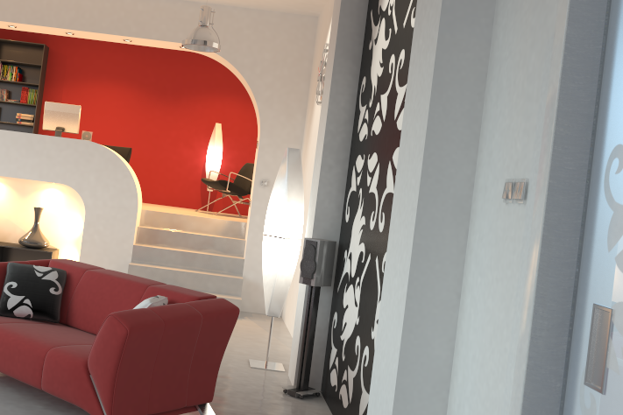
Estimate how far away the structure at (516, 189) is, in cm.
248.1
